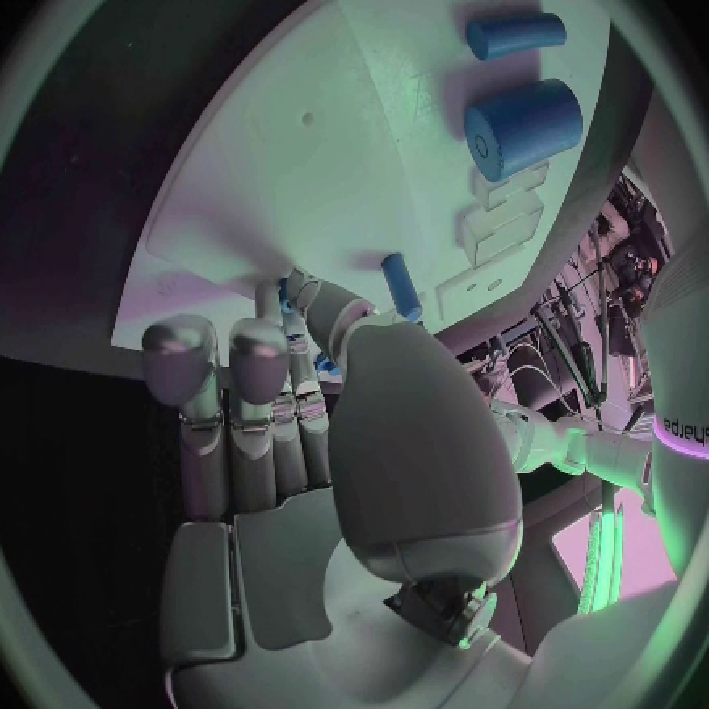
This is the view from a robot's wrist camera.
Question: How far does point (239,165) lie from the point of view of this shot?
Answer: ~6.8 cm

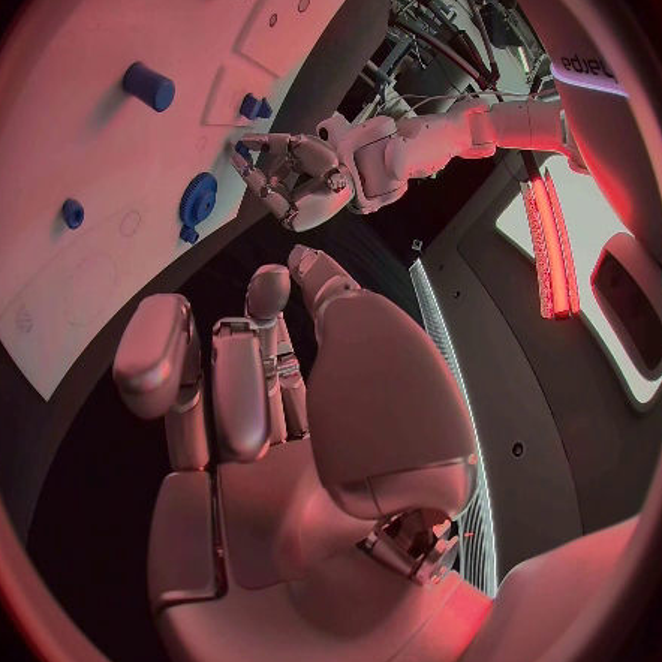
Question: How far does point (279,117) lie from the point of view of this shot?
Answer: ~26.6 cm

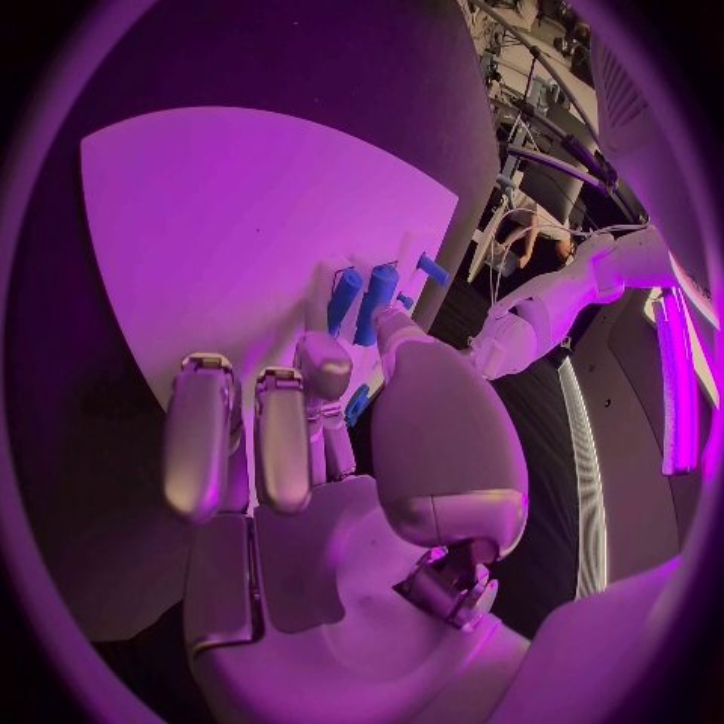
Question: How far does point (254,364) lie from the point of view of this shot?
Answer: ~12.0 cm

